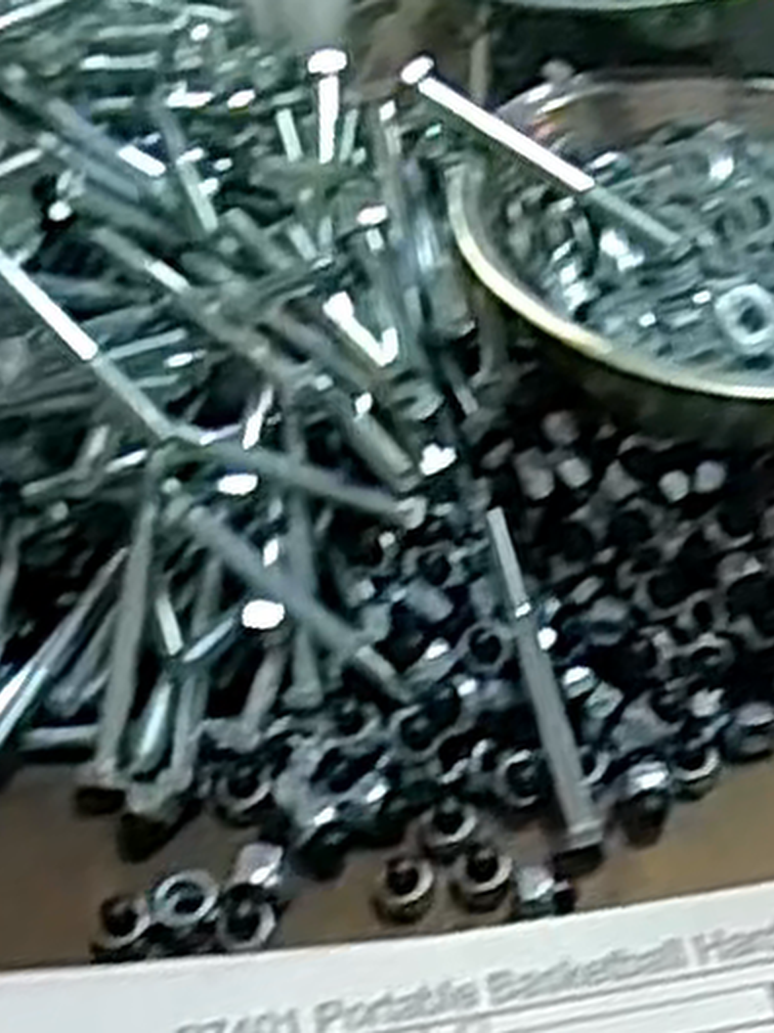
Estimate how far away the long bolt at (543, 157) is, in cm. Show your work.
Edge pixels: (404, 66), (677, 256)
Physical span ≈ 11.0 cm
Span in pixels = √((677 - 404)² + (256 - 66)²) = 333 px
Focal length ≈ 1540 px
Depth = focal length × physical span / span in pixels = 1540 × 11.0 / 333 = 50.9 cm
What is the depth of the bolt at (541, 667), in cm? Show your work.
Edge pixels: (500, 508), (583, 873)
Physical span ≈ 11.4 cm
Span in pixels = √((583 - 500)² + (873 - 508)²) = 374 px
Depth = focal length × physical span / span in pixels = 1540 × 11.4 / 374 = 46.9 cm
